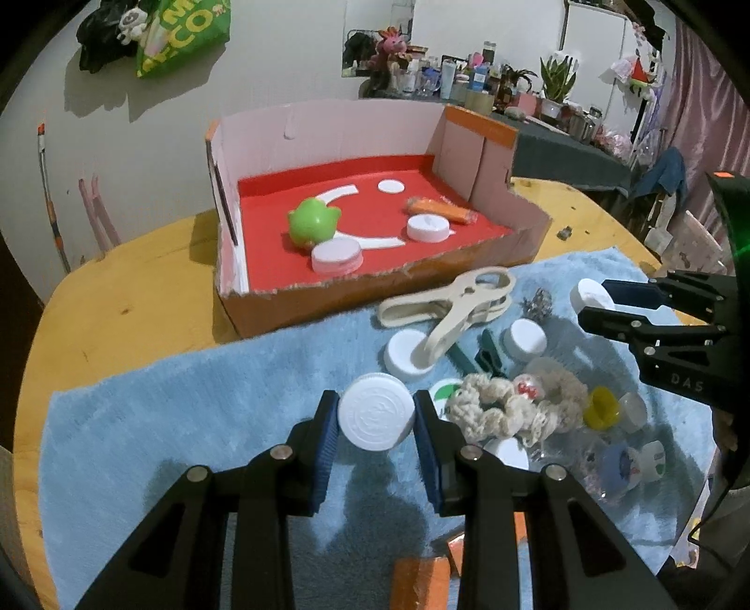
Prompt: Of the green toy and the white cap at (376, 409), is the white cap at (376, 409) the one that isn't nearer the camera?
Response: no

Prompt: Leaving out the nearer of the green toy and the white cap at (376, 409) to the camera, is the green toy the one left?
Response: yes

